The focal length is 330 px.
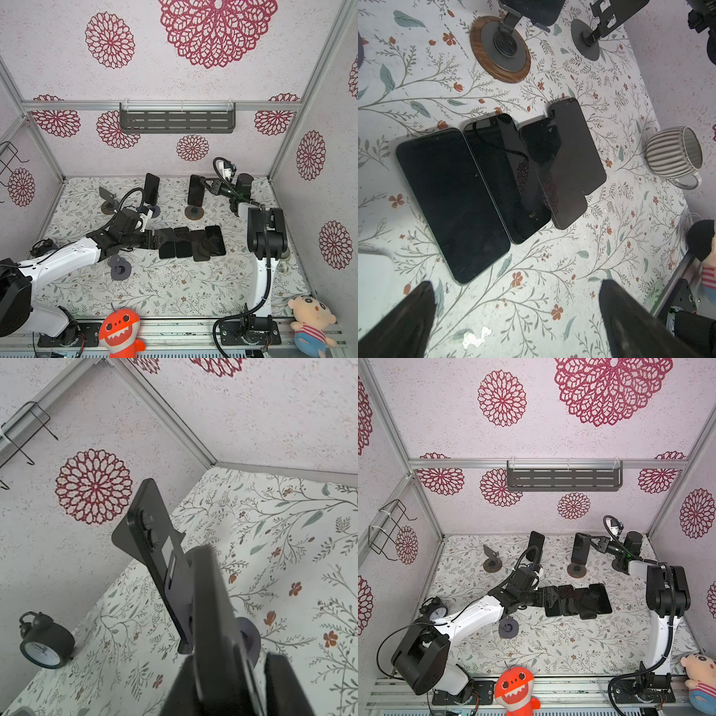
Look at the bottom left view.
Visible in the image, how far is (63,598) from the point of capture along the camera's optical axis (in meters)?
0.884

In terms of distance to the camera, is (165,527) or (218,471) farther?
(218,471)

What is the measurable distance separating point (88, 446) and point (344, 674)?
71.7cm

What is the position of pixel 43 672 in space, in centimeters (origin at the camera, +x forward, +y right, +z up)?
(79.8, -26.9, -25.4)

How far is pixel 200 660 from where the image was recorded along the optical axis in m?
0.082

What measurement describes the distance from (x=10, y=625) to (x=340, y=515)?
2.552 ft

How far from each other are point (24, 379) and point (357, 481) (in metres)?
0.709

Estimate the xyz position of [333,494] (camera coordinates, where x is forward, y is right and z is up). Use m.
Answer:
(0.393, 0.197, 0.049)

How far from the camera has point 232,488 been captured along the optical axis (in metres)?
0.641

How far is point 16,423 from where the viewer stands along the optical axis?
2.436ft

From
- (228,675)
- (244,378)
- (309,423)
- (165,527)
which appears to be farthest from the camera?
(244,378)

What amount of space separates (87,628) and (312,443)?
573mm

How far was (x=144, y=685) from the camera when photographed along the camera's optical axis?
479 mm

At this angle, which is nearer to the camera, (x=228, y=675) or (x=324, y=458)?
(x=228, y=675)

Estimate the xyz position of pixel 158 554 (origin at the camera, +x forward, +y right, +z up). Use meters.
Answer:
(0.300, -0.015, -0.012)

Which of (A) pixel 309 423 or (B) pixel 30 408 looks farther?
(B) pixel 30 408

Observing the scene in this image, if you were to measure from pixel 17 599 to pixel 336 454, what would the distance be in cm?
75.6

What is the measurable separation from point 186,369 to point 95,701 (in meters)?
0.519

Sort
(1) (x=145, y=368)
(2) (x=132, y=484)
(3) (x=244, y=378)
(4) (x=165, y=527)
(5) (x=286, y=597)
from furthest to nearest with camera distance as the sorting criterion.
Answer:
(2) (x=132, y=484) > (1) (x=145, y=368) > (3) (x=244, y=378) > (5) (x=286, y=597) > (4) (x=165, y=527)

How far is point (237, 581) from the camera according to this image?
45.1cm

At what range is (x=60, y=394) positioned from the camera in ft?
2.456

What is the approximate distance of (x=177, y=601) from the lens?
0.320m

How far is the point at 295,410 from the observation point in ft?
1.364
